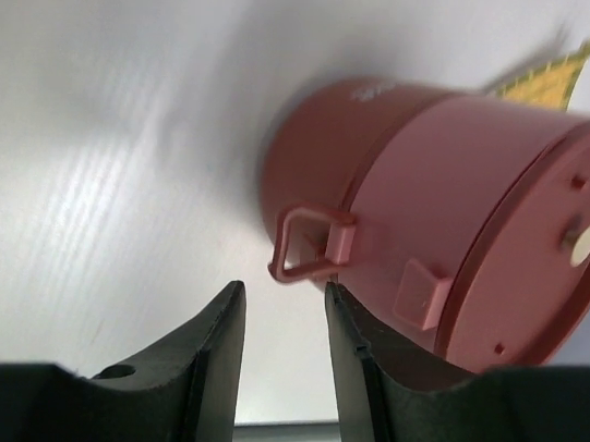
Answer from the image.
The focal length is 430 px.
Could you check which is nearer to the camera, the spot at pixel column 586, row 49 or the spot at pixel column 265, row 314?
A) the spot at pixel column 586, row 49
B) the spot at pixel column 265, row 314
Answer:
B)
Depth reading at the spot at pixel column 546, row 9?
A) 37.9 centimetres
B) 75.2 centimetres
Answer:
A)
In three-dimensional space, how far apart are the spot at pixel column 265, row 314 and the spot at pixel column 274, row 308?
Answer:
0.8 centimetres.
